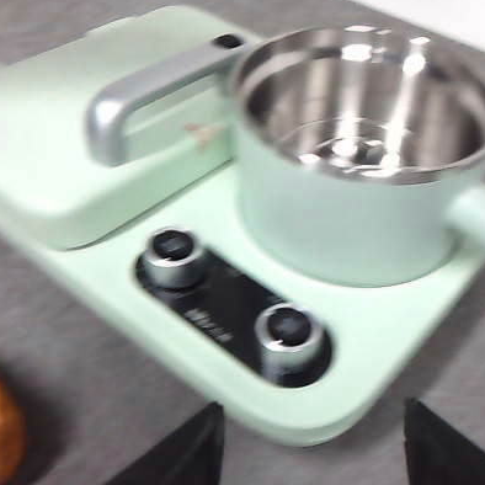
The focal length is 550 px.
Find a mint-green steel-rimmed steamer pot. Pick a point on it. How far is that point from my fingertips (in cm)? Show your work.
Where the fingertips would meet: pixel (317, 419), depth ≈ 12.3 cm
Mint-green steel-rimmed steamer pot: pixel (367, 133), depth ≈ 37.8 cm
Ahead = object depth − fingertip depth = 37.8 − 12.3 = 25.5 cm
Right of the fingertips ≈ 3.6 cm
Down from the fingertips ≈ -13.4 cm
Straight-line distance = √(ahead² + right² + down²) = √(25.5² + 3.6² + (-13.4)²) = 29.0 cm
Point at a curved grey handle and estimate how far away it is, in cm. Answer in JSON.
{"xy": [143, 88], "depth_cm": 32.8}
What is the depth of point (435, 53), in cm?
33.6
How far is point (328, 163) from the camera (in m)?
0.272
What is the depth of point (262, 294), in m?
0.319
